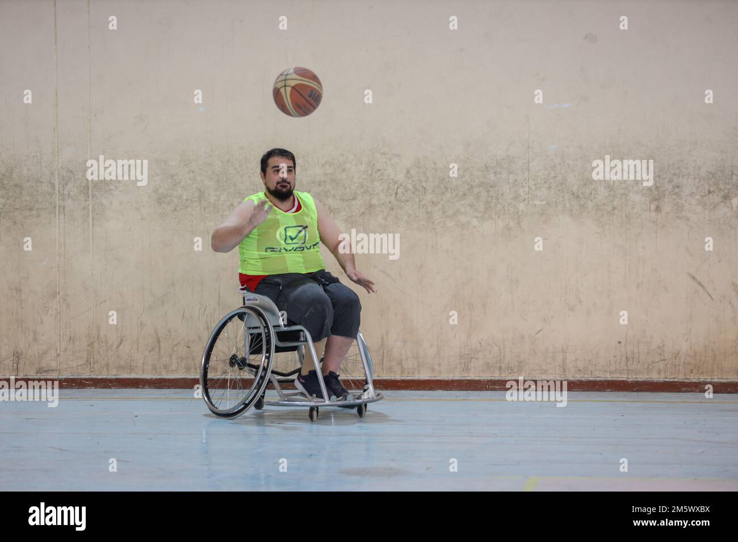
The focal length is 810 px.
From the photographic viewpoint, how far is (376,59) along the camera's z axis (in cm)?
491

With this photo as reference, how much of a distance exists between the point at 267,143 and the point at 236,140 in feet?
0.62

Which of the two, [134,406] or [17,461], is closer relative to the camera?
[17,461]

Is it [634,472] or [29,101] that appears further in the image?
[29,101]

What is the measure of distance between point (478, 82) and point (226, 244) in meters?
1.95

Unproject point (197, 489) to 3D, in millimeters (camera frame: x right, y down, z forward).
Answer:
(-505, 643, 2393)

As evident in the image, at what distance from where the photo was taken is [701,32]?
4.88 metres

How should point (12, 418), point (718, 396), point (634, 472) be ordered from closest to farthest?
point (634, 472) → point (12, 418) → point (718, 396)

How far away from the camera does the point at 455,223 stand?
193 inches

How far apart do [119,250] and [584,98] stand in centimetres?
295

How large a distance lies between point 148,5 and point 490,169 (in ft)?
7.56

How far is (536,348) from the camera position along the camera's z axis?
4.88m

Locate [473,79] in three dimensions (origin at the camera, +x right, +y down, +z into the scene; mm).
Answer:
(630, -1153, 4898)

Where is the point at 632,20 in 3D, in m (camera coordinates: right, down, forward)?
(1.59, -1.51, 4.89)

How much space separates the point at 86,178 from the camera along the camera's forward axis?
495cm

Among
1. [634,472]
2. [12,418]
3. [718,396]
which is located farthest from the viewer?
[718,396]

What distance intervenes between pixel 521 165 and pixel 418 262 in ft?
2.79

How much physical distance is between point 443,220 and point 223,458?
2460 mm

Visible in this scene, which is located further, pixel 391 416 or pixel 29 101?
pixel 29 101

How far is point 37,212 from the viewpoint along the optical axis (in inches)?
195

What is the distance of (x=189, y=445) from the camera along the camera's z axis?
123 inches

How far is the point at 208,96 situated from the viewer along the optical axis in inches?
194

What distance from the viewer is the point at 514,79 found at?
4891 millimetres
